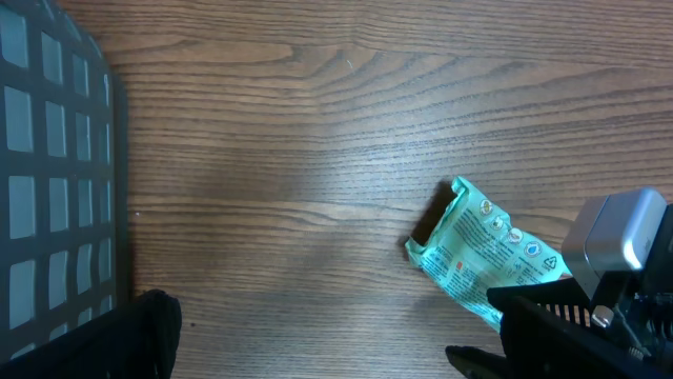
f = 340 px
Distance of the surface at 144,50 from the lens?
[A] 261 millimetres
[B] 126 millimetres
A
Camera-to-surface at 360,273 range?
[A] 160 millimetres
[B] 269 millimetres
B
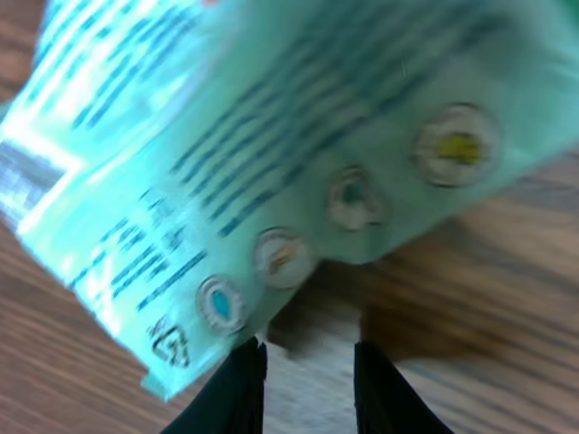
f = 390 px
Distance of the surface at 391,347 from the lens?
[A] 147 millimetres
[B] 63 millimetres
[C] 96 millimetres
C
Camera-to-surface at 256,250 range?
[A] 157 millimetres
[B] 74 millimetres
B
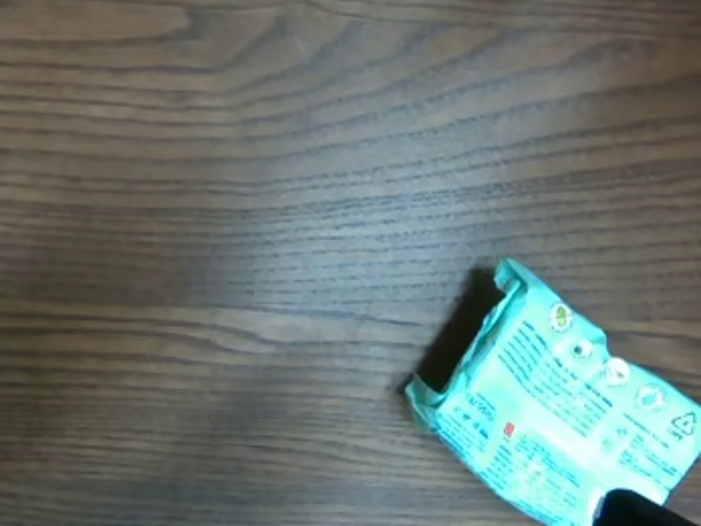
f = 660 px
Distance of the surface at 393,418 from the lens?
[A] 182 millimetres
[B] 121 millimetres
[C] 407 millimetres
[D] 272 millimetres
D
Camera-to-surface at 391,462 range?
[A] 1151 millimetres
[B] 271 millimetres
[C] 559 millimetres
B
